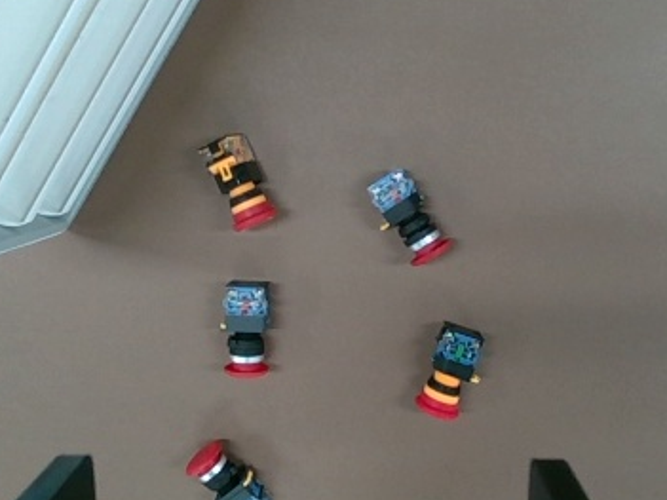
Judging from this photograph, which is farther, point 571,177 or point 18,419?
point 18,419

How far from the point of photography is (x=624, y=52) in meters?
0.587

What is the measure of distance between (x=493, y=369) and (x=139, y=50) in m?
0.391

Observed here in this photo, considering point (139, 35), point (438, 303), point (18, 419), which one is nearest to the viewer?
point (139, 35)

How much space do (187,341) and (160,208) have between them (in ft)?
0.387

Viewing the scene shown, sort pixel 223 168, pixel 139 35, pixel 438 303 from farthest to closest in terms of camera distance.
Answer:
pixel 438 303 > pixel 223 168 > pixel 139 35

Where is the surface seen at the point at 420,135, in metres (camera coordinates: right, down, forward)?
(0.073, -0.095, 0.608)

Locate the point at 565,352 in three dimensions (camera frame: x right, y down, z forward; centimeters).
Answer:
(20.0, 8.8, 63.0)

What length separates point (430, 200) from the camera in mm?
616

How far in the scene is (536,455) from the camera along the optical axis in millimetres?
647

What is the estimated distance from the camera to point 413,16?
1.943ft

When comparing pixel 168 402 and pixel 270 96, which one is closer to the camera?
pixel 270 96

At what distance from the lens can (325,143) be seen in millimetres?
613

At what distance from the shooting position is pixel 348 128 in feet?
2.002

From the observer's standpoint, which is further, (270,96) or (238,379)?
(238,379)

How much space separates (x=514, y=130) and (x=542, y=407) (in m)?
0.241

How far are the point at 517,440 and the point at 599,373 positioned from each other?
0.092m

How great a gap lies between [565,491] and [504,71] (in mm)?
509

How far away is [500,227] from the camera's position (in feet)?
2.022

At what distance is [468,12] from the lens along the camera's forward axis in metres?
0.589

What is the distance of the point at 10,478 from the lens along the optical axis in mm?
681

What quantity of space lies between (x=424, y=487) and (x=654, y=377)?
22.2 centimetres

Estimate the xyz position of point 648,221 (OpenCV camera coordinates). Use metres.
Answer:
(0.265, -0.024, 0.609)
